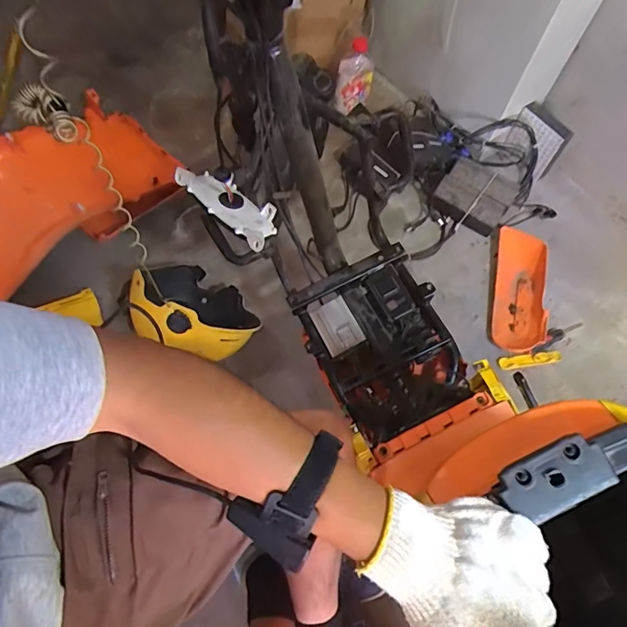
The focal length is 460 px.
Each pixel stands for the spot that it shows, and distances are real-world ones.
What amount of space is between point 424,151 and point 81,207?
787 mm

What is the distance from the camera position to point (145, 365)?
296mm

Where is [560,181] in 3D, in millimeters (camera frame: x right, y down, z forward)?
(681, -364, 1273)

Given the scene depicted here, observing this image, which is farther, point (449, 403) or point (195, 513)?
point (449, 403)

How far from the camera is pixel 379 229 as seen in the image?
0.839 metres

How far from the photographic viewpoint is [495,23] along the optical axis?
1.021 metres

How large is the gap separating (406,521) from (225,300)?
72.7 cm

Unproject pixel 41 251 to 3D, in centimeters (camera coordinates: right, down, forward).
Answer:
(-59.5, -13.6, 100.7)

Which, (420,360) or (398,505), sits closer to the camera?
(398,505)

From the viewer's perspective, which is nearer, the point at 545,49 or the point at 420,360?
the point at 420,360

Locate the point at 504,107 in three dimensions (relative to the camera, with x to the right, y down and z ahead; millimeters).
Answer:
(472, -509, 1138)

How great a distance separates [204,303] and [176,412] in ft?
2.325

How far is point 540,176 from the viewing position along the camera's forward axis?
1259mm

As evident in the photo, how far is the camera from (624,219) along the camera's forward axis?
47.50 inches

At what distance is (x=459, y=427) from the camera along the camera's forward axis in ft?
2.157

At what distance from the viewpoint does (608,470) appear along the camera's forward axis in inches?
13.58

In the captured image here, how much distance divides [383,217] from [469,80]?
390 mm

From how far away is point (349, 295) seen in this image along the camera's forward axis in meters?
0.844

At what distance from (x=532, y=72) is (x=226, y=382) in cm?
112.8

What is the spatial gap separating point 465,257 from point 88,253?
0.880m

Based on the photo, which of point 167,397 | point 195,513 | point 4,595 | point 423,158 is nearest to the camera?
point 167,397

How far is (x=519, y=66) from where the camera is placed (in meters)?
1.046

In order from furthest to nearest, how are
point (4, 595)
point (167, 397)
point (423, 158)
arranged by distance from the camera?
point (423, 158) → point (4, 595) → point (167, 397)
